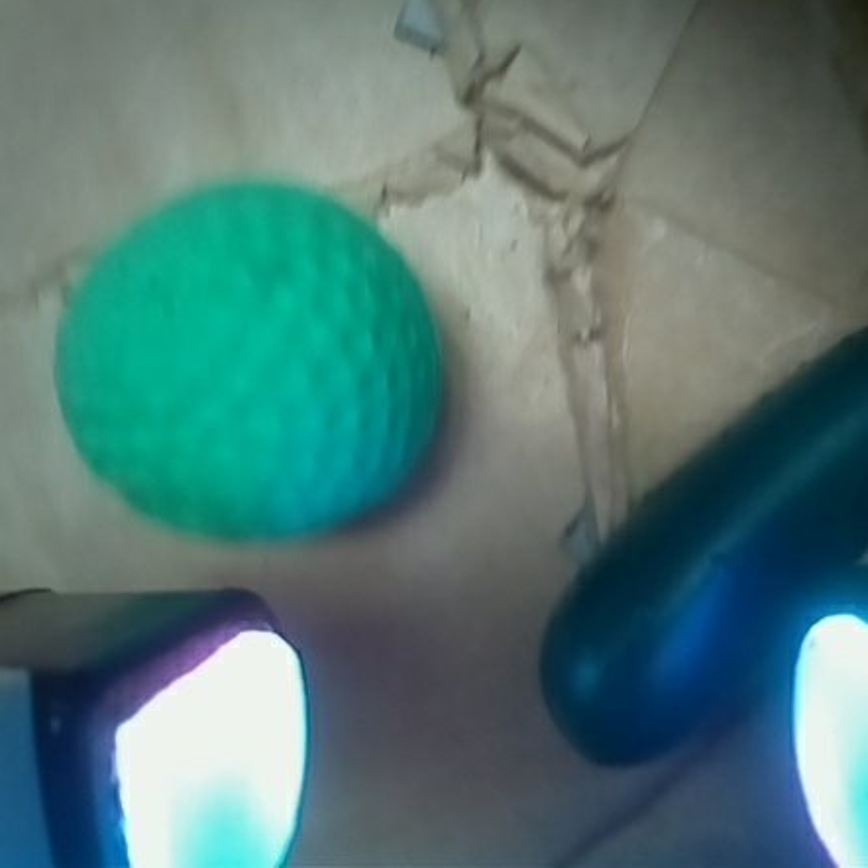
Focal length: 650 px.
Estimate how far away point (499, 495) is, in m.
0.092
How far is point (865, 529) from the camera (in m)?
0.073
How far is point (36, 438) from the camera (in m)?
0.088
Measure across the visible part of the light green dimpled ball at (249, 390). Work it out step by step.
Real size ≈ 3.7 cm
Endpoints: (249, 181), (249, 539)
Size in pixels = 539 - 181 = 358 px
